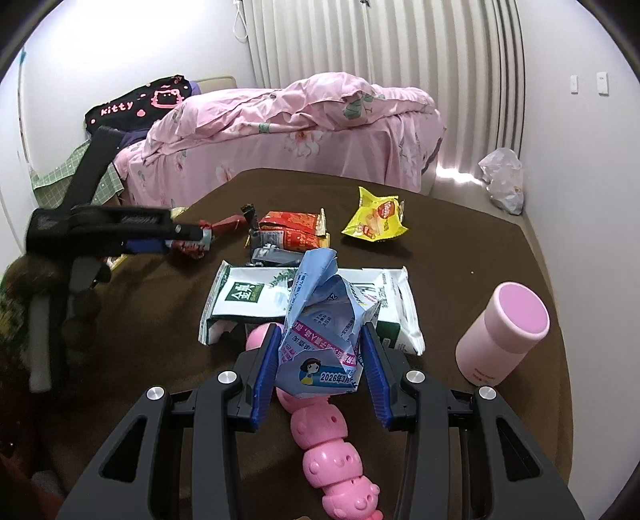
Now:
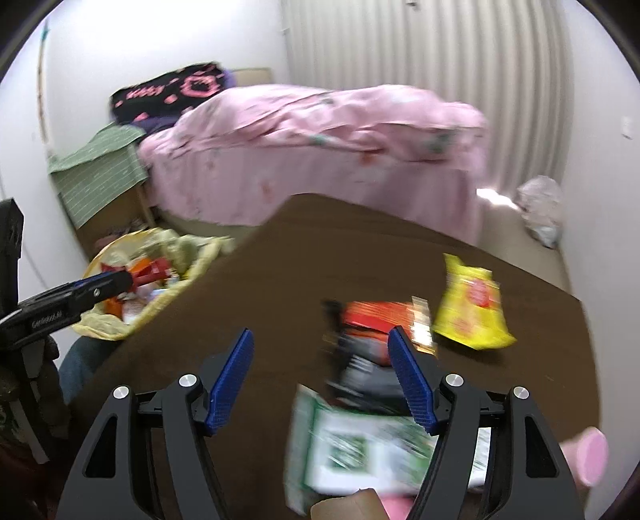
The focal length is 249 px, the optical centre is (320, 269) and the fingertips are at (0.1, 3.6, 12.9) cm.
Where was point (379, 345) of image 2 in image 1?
[283, 235]
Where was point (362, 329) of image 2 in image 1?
[271, 225]
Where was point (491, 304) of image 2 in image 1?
[394, 214]
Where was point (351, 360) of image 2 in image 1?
[261, 246]
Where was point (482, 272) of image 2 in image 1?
[393, 197]
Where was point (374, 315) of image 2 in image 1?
[284, 217]
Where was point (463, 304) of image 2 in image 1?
[371, 217]
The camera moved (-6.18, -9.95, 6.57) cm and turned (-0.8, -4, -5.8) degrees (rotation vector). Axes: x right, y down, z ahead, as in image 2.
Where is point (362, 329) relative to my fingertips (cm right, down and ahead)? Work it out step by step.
Same point in image 1: (271, 225)
Lens distortion: small
Corrected for the turn = (271, 225) rotated by (0.8, 4, 5.8) degrees = (294, 218)
Disparity in y = 218 − 329 = -111 px
Pixels from centre = 218 − 269 = -51 px
Depth = (focal length × move down − pixels from centre × move ahead) / disparity = (249 × (-9.95) − (-51) × 6.57) / (-111) = (-2477.55 − (-335.07)) / (-111) = -2142.48 / (-111) = 19.3 cm
Right of the camera ≈ 3.3 cm
Down from the camera ≈ 4.8 cm
From the fingertips = (right, down, depth) − fingertips = (3.3, 4.8, 19.3) − (0.1, 3.6, 12.9) = (3.2, 1.2, 6.4) cm
Between the fingers? no
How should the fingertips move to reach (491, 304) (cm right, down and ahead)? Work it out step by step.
Same point in image 1: (394, 214)
Lens distortion: too large to triangulate
Depth ≈ 21.6 cm
Right of the camera ≈ 18.1 cm
Down from the camera ≈ 3.8 cm
From the fingertips = (right, down, depth) − fingertips = (18.1, 3.8, 21.6) − (0.1, 3.6, 12.9) = (18.0, 0.2, 8.7) cm
Between the fingers? no
